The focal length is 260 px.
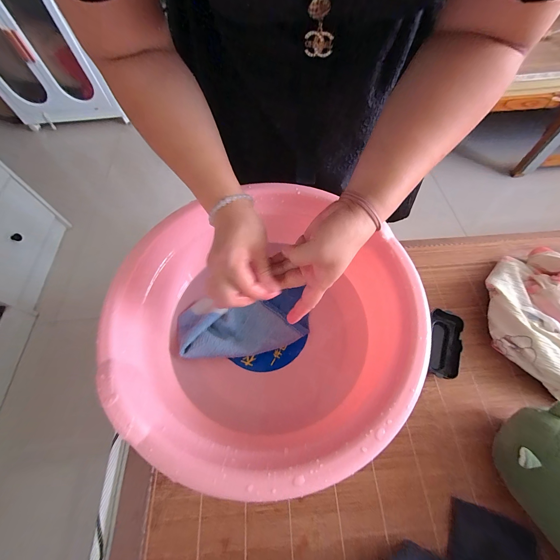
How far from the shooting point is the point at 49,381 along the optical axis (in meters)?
0.948

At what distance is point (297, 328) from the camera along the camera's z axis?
416 mm

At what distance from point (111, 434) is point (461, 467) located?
4.390 ft

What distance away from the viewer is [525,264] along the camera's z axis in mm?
472

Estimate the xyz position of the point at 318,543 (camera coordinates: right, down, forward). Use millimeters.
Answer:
(48, 329, 318)

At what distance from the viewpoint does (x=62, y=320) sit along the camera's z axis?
3.467 ft

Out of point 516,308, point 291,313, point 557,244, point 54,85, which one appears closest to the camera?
point 291,313

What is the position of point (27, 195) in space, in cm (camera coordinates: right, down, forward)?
(-93.2, -31.1, 94.1)

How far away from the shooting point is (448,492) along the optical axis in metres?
0.335

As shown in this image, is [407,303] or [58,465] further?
[58,465]

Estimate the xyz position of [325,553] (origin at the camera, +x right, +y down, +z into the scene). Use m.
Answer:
(0.055, 0.336, 0.313)

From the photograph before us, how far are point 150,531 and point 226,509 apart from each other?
0.098 meters

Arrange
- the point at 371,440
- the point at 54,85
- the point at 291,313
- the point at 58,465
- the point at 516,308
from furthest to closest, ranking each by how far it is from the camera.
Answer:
the point at 54,85 > the point at 58,465 > the point at 516,308 > the point at 291,313 > the point at 371,440

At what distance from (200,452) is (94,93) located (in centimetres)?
189.8

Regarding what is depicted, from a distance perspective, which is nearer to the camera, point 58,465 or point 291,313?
point 291,313

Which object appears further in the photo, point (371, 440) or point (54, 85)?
point (54, 85)

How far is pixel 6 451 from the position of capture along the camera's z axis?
2.549 feet

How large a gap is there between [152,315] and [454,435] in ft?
1.555

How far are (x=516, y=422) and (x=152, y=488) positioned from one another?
49.2 cm

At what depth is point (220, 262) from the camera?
25.6cm

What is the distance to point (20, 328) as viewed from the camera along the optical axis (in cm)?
87.1

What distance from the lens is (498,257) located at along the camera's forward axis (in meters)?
0.506

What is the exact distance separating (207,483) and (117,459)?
0.772ft
